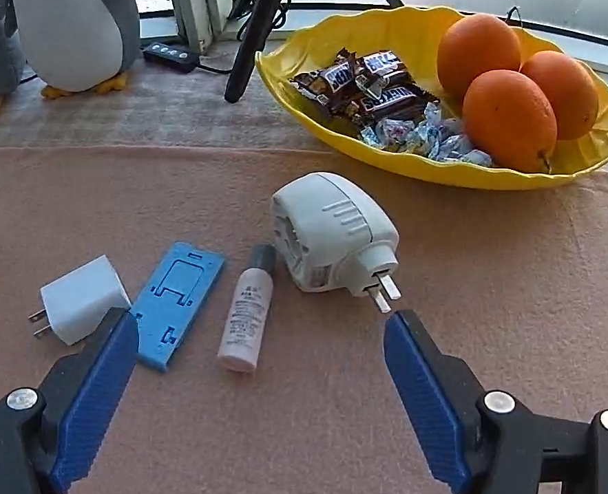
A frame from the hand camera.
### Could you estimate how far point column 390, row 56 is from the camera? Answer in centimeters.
31.7 centimeters from the camera.

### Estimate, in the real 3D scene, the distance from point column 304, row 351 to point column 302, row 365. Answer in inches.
My estimate is 0.3 inches.

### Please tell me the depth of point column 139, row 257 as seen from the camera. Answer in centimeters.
25.4 centimeters, roughly.

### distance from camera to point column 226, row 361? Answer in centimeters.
Depth: 20.3 centimeters.

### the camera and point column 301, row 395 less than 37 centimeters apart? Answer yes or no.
yes

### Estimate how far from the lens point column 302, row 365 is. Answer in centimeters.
21.4 centimeters.

